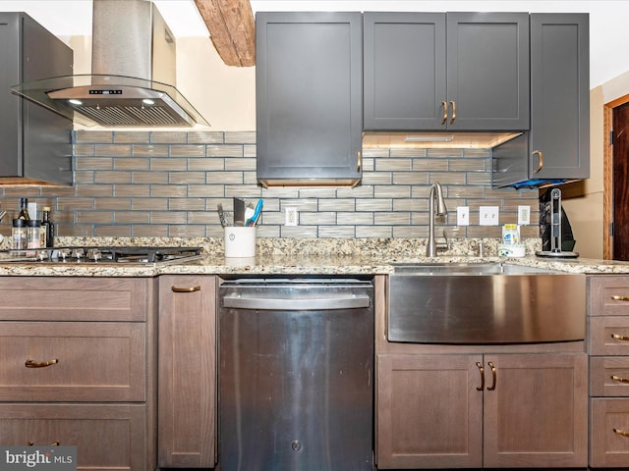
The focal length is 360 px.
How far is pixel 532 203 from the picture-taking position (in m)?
2.13

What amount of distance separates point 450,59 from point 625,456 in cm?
190

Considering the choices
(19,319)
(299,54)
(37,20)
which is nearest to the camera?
(19,319)

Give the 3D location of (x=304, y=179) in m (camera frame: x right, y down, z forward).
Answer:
(-0.05, -0.29, 1.82)

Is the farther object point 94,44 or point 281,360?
point 94,44

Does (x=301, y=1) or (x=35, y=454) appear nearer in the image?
(x=35, y=454)

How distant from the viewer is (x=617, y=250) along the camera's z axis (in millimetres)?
3283

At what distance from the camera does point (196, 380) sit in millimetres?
1446

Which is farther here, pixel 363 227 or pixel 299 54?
pixel 363 227

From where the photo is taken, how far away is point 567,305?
4.69 feet

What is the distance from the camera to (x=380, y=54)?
5.88ft

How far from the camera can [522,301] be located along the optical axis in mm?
1427

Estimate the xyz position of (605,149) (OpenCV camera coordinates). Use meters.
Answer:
(2.74, -0.81, 3.35)

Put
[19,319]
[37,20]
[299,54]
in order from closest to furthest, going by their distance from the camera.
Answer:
[19,319]
[299,54]
[37,20]

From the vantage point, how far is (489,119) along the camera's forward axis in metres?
1.79

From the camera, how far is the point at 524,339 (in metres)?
1.42

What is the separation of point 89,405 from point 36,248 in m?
1.01

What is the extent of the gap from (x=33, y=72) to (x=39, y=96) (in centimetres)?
32

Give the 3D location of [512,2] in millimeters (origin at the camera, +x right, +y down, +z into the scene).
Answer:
(1083, -1277, 1948)

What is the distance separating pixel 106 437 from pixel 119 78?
1.50 meters

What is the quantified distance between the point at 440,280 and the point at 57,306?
1510 millimetres

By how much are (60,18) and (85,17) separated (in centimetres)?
16

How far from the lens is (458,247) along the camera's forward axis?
2117 millimetres
